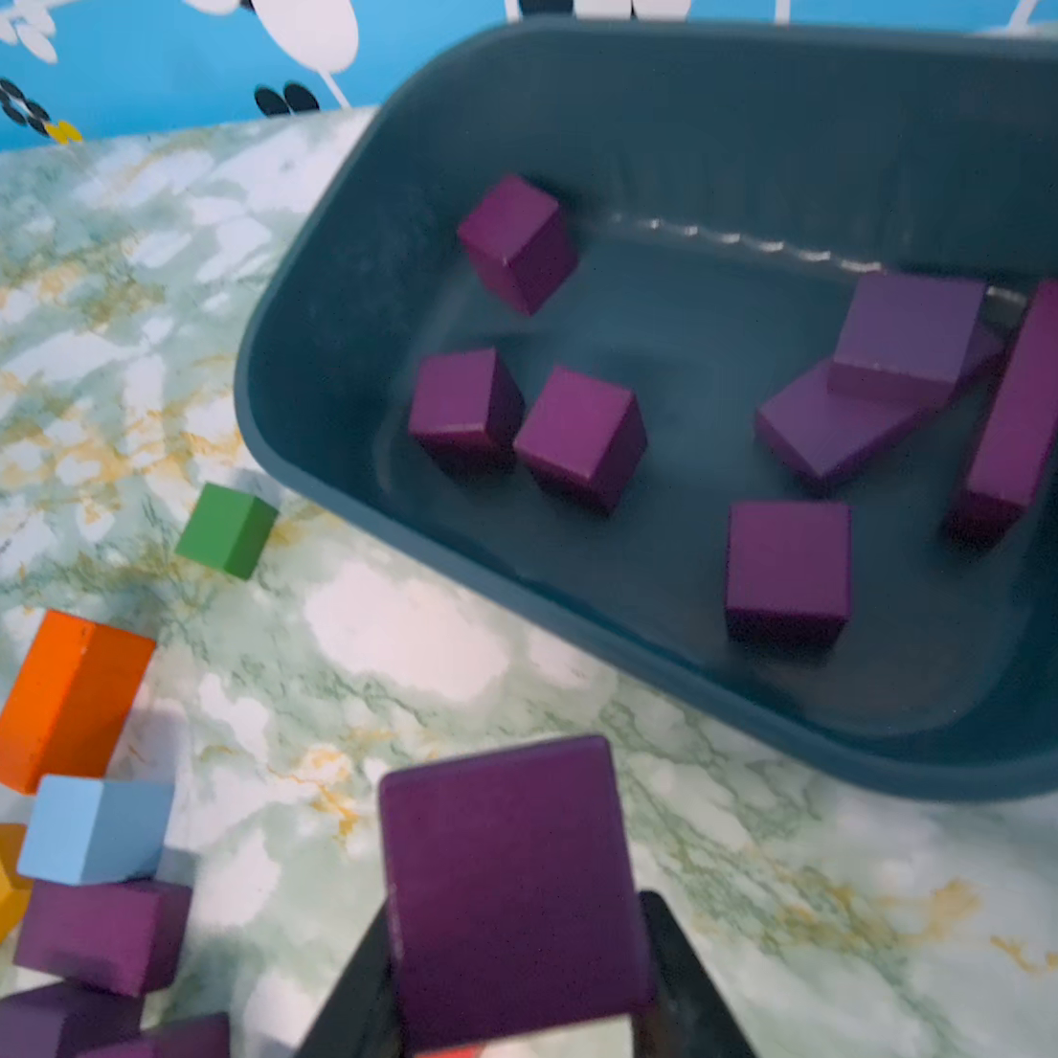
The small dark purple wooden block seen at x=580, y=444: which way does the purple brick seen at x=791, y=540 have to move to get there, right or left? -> Left
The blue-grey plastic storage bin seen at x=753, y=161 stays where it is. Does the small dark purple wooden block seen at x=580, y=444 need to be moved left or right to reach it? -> Right
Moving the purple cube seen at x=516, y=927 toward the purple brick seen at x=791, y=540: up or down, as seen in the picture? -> Up
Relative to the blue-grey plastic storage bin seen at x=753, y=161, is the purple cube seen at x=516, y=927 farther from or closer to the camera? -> Closer
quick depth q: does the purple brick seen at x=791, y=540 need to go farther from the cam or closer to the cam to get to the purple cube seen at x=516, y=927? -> Closer
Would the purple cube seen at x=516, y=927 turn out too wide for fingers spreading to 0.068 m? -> No
